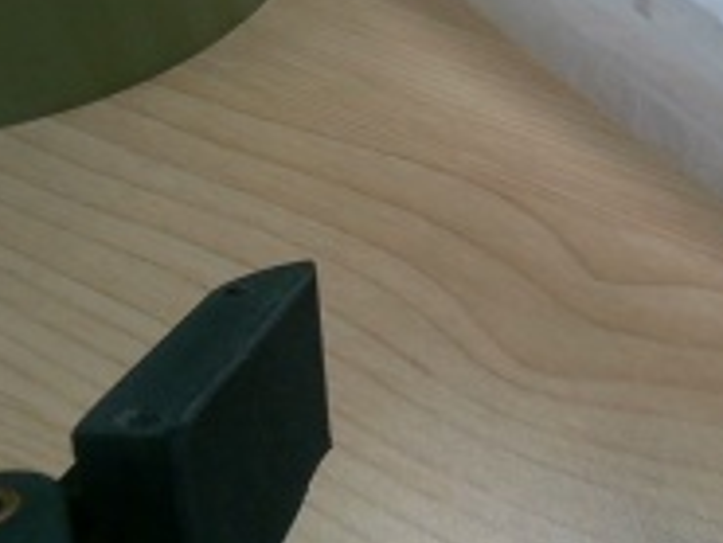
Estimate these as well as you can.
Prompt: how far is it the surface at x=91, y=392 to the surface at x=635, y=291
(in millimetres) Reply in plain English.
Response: A straight line from the surface at x=91, y=392 to the surface at x=635, y=291 would be 101 mm long.

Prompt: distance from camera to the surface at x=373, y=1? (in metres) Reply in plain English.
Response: The camera sees the surface at x=373, y=1 at a depth of 0.236 m.

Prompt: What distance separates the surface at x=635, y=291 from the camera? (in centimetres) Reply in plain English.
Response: Measured from the camera, the surface at x=635, y=291 is 15.7 cm away.

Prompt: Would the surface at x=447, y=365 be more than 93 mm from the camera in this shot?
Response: Yep.

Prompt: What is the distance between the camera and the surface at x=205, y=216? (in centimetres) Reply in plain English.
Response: Along the camera's viewing axis, the surface at x=205, y=216 is 19.1 cm out.

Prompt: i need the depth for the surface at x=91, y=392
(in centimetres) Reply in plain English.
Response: From where the picture was taken, the surface at x=91, y=392 is about 16.5 cm away.

